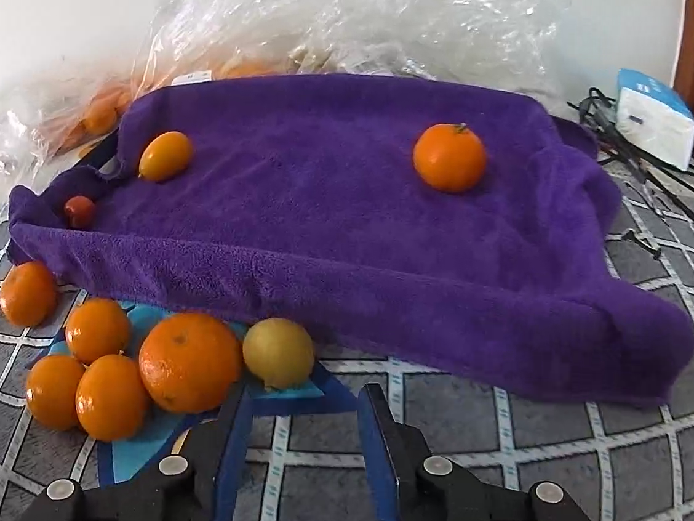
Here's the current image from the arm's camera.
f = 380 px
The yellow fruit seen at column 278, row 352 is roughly 3 centimetres across.
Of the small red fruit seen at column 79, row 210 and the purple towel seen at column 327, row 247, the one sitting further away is the small red fruit.
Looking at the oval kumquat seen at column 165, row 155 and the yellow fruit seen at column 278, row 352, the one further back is the oval kumquat.
